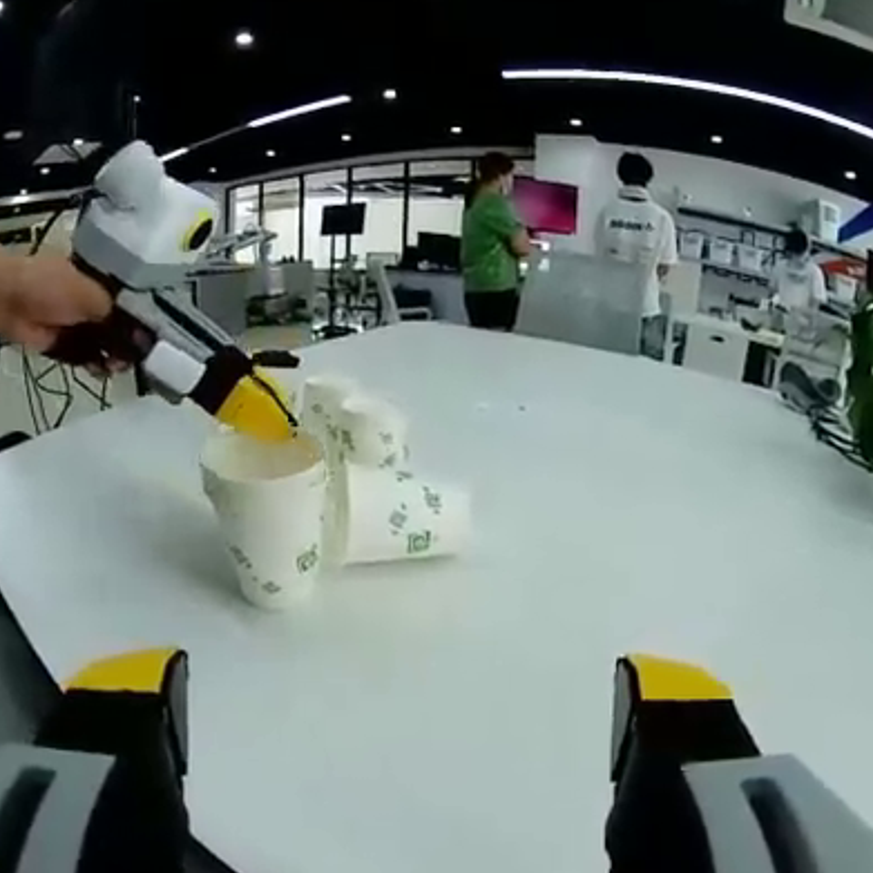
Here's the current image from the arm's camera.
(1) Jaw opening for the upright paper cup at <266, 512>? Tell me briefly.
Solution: Best guess: 58 millimeters.
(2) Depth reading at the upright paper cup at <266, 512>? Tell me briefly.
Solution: Looks like 235 millimeters.
